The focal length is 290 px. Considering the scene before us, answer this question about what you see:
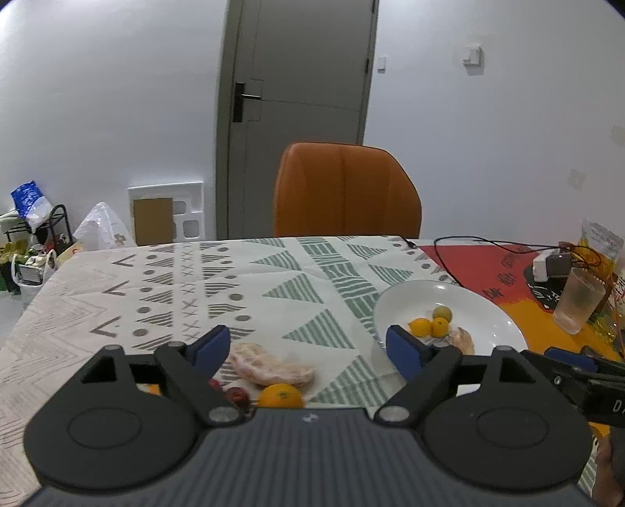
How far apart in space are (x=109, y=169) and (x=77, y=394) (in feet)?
5.728

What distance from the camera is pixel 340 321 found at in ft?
1.141

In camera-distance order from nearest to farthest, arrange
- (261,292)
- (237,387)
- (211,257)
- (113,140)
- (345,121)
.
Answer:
1. (237,387)
2. (261,292)
3. (211,257)
4. (113,140)
5. (345,121)

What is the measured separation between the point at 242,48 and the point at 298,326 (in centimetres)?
155.3

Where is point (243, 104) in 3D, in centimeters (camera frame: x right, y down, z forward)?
(-36.2, -85.1, 139.4)

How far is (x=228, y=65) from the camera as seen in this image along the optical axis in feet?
4.125

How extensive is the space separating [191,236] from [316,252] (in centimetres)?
134.5

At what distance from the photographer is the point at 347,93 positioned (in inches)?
59.84

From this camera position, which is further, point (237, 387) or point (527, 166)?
point (527, 166)

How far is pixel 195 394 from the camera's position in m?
0.066

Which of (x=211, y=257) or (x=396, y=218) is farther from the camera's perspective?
(x=396, y=218)

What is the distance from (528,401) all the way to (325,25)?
185.3 cm

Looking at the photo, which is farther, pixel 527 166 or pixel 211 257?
pixel 527 166

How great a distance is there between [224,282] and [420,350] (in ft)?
1.077

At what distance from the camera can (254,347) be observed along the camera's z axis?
28.6 cm

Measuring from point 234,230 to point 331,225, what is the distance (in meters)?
1.052

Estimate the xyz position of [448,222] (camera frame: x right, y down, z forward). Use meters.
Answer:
(0.579, -0.158, 1.111)

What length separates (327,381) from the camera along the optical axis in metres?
0.268

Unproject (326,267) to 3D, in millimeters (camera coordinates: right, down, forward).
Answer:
(26, 10, 455)

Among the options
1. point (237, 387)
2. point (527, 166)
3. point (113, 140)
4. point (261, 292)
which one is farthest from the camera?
point (113, 140)

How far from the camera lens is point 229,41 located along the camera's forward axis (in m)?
1.185

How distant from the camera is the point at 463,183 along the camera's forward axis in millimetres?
996

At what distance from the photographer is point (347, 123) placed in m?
1.615
